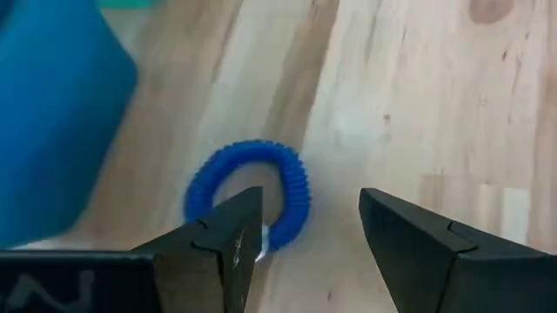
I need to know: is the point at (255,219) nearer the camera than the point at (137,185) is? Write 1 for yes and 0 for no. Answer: 1
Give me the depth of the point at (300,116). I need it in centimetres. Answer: Maybe 12.6 centimetres.
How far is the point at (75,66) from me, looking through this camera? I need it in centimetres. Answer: 10.6 centimetres.
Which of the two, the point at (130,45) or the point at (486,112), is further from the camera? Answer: It would be the point at (130,45).
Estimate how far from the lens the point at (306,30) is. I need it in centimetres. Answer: About 13.6 centimetres.
